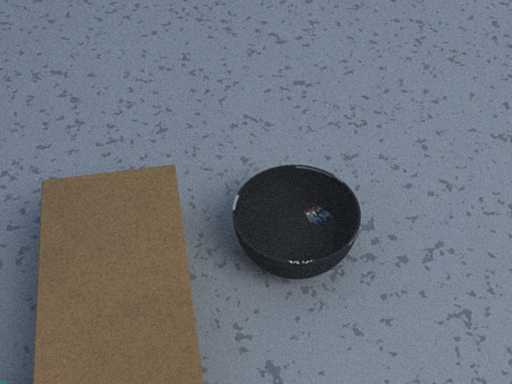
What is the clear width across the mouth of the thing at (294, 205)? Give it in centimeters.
7 cm
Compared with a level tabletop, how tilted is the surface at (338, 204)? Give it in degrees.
70°
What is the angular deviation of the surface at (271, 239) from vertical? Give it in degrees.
90°
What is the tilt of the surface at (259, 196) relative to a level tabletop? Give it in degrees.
71°
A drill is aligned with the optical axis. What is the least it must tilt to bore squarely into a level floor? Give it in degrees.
41°
